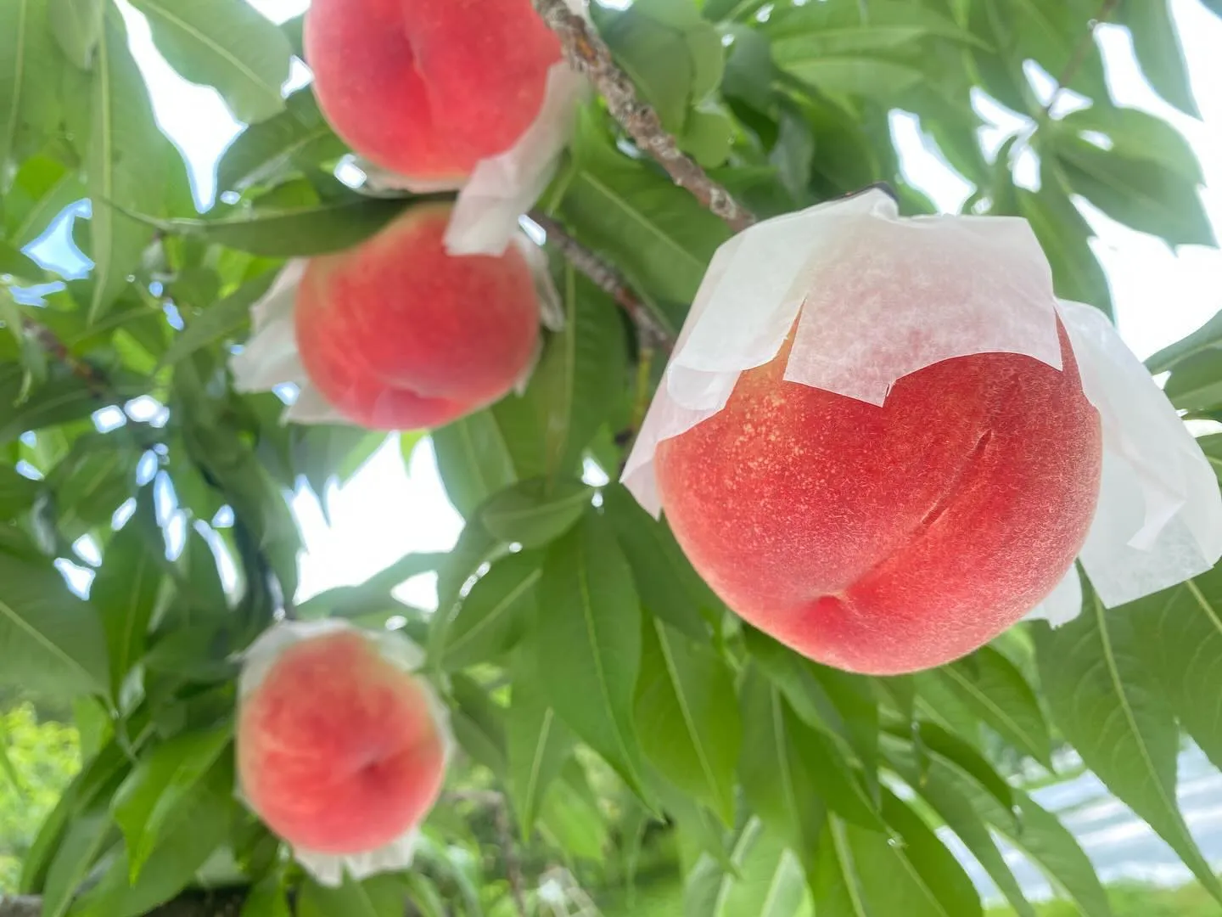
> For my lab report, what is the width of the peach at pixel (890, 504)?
0.079m
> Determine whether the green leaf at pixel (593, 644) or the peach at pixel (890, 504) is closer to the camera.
the peach
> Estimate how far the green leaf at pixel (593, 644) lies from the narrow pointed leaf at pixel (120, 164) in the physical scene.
0.218m
